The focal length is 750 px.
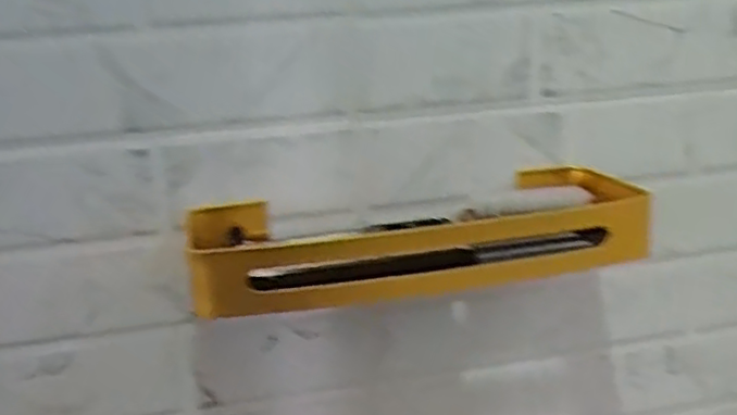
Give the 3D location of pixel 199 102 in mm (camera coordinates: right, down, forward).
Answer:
(-125, -78, 556)

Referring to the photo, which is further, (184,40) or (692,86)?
(692,86)

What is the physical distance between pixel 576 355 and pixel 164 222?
1.231 feet

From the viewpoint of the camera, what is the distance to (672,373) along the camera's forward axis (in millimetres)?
704

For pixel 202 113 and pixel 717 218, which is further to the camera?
pixel 717 218

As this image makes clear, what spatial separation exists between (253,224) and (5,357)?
209 mm

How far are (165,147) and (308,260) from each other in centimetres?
14.5

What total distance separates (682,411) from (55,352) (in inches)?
22.06

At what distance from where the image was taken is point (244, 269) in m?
0.46

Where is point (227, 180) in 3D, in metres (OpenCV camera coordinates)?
(-0.107, -0.020, 0.571)

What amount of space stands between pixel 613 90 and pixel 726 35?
10.5 cm

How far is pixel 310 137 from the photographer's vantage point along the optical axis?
0.58 meters

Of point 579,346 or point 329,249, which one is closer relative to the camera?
point 329,249

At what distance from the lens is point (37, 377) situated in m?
0.58

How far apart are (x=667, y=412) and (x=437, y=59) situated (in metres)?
0.40

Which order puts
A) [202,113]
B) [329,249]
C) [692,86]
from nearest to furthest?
1. [329,249]
2. [202,113]
3. [692,86]

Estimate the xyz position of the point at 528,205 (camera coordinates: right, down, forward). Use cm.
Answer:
(12.6, -0.1, 59.3)

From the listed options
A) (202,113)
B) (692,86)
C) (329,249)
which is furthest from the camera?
(692,86)

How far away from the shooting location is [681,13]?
1.994 feet

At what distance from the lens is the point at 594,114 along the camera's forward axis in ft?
2.06

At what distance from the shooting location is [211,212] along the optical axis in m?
0.57

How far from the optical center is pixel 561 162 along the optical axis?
0.63 metres

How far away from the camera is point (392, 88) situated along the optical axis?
0.59 m
